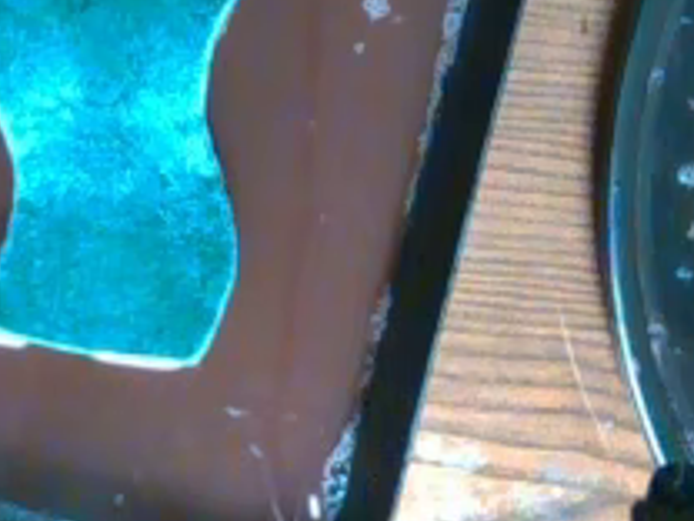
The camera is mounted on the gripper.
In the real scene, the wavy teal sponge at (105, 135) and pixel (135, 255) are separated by 0.034 m, point to point.
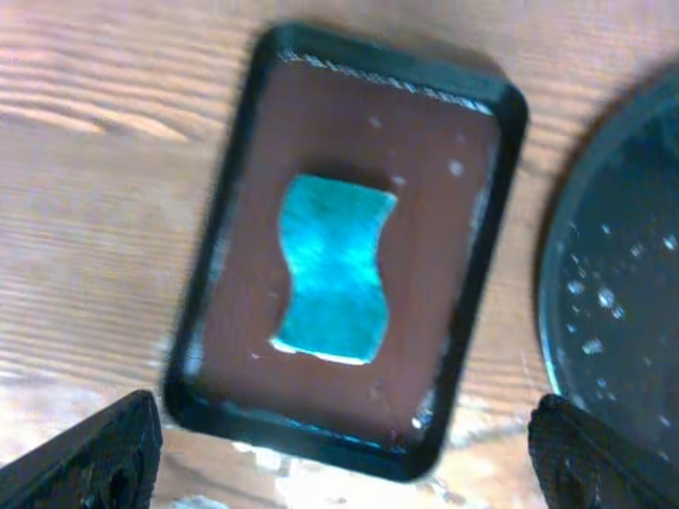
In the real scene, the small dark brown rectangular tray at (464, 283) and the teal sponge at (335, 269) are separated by 0.096 m, point to point.
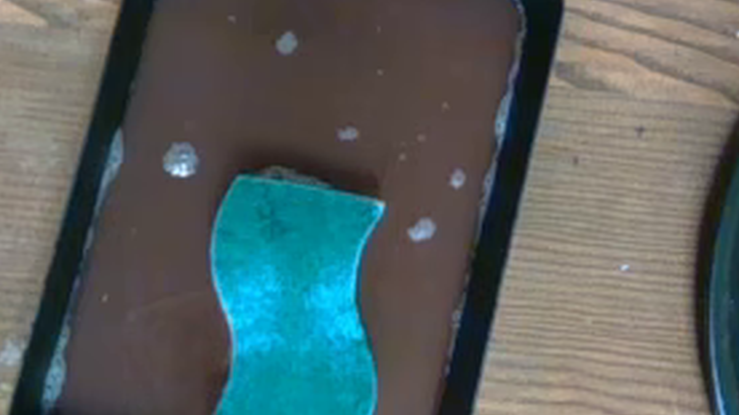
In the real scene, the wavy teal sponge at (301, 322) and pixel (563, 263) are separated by 0.136 m, point to point.
